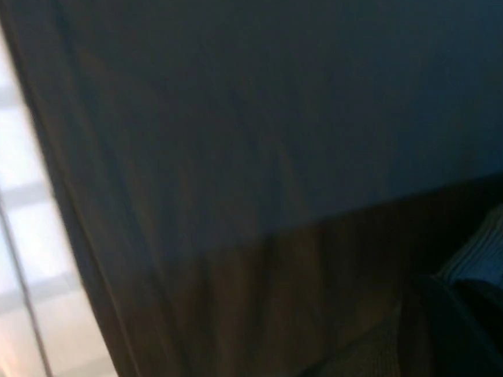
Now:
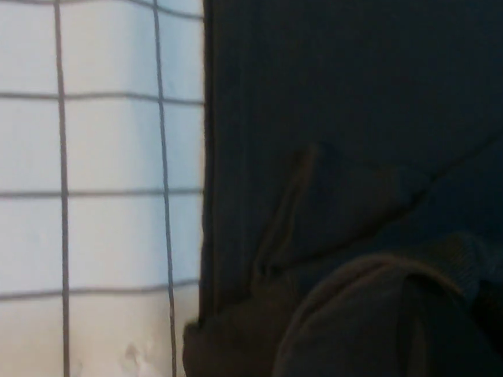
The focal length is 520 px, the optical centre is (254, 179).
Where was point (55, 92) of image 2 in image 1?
out of view
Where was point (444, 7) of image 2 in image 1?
out of view
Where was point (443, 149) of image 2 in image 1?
[306, 93]
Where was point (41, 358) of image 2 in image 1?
out of view
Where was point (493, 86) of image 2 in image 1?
[358, 5]
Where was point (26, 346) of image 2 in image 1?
out of view
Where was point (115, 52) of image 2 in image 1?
out of view
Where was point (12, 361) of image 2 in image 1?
out of view
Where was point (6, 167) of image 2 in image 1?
out of view
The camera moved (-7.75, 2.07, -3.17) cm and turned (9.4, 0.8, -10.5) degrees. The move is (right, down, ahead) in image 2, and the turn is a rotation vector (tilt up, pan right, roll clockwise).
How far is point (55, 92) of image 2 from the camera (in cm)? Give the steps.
Same point in image 1: out of view, so can't triangulate
Depth ≈ 22.4 cm
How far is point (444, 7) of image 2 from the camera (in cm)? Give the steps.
Same point in image 1: out of view, so can't triangulate
Depth ≈ 29.5 cm
